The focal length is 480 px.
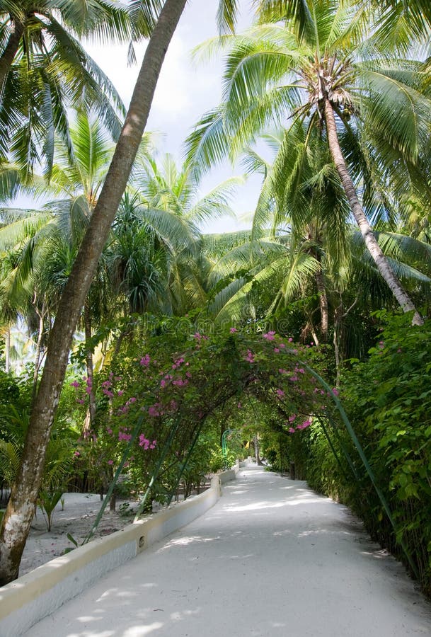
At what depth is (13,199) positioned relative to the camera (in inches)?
423

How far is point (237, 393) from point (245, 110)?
606 cm

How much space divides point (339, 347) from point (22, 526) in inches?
431

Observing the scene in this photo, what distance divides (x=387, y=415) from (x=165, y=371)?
2287 millimetres

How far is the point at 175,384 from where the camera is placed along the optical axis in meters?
5.24

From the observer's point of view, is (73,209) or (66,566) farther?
(73,209)

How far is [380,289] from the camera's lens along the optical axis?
1341 cm

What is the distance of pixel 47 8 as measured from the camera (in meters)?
7.46

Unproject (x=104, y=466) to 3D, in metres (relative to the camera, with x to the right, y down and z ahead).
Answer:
(-1.61, 2.13, 6.87)

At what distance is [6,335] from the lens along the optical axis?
25.8 metres

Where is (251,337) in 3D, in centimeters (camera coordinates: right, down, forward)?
(39, 20, 511)

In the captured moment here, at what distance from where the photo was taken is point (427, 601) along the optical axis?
352 cm

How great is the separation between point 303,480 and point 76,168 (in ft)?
37.6

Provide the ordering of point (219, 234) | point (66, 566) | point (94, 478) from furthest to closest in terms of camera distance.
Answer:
point (219, 234) > point (94, 478) > point (66, 566)

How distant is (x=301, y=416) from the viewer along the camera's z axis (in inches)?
276

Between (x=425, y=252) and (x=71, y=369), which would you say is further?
(x=425, y=252)

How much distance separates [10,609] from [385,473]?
3.05 meters

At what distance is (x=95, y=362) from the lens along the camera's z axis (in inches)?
680

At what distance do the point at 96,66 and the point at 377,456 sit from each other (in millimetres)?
7693

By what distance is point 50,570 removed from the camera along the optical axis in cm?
335

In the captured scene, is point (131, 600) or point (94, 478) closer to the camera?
point (131, 600)

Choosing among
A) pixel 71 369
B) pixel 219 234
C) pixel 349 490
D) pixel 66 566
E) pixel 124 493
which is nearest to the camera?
pixel 66 566

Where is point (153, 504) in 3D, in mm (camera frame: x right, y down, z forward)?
(-1359, 4054, 10375)
